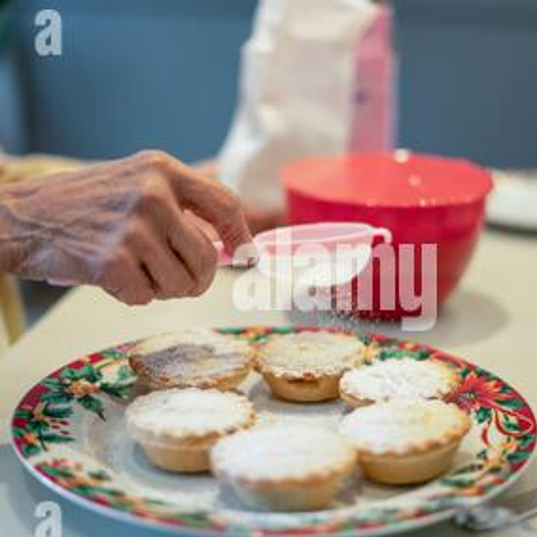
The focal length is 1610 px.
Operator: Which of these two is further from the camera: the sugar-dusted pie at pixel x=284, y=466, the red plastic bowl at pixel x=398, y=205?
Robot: the red plastic bowl
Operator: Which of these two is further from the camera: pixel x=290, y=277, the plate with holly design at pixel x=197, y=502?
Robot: pixel x=290, y=277
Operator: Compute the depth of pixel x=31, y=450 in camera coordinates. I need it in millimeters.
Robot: 811 mm
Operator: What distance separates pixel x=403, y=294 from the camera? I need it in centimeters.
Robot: 107.3 cm
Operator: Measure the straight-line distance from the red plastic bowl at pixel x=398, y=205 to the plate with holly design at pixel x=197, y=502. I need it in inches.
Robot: 12.6 in
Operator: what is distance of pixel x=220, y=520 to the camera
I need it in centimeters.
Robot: 75.1 cm
